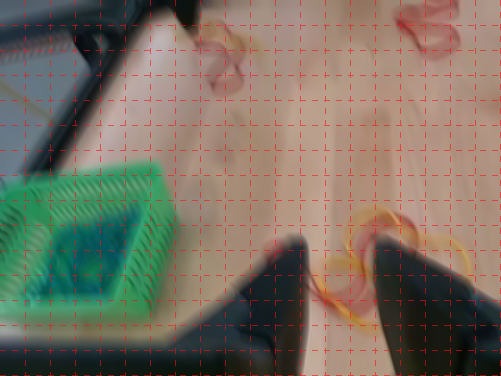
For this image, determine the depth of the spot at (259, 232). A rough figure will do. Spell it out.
thirty-two centimetres

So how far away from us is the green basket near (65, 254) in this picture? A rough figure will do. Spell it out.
thirty-seven centimetres

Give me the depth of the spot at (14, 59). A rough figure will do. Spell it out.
two hundred ninety-six centimetres

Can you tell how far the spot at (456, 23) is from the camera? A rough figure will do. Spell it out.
thirty-nine centimetres

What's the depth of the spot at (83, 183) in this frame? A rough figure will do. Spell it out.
thirty-five centimetres

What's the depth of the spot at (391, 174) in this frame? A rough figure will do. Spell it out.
thirty-one centimetres

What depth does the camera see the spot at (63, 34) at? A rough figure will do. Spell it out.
two hundred ninety-three centimetres

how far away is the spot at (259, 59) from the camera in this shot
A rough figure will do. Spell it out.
forty-seven centimetres

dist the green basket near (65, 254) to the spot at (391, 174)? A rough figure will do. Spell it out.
twenty-eight centimetres

